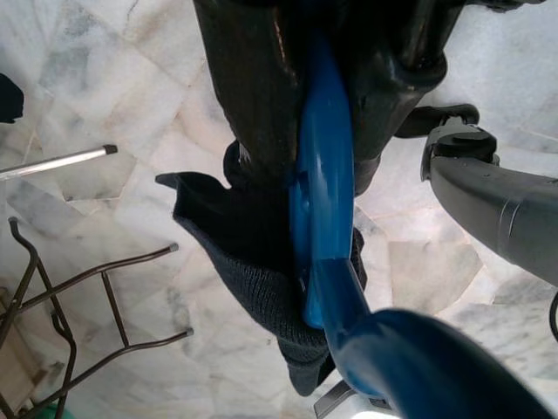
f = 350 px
### Which is nearer to us in this shot, the pale marble floor located at column 105, row 78 or point column 343, row 191? Reply in plain English.
When the pale marble floor located at column 105, row 78 and point column 343, row 191 are compared by distance to the camera, the closer is point column 343, row 191.

### Can you tell how far point column 535, row 57 is from the camera in m? Reply in plain English.
Along the camera's viewing axis, point column 535, row 57 is 0.612 meters out.

### What distance is point column 208, row 380 from the camera at in m? Reply in plain English.
From the viewpoint of this photo, point column 208, row 380 is 1.131 meters away.

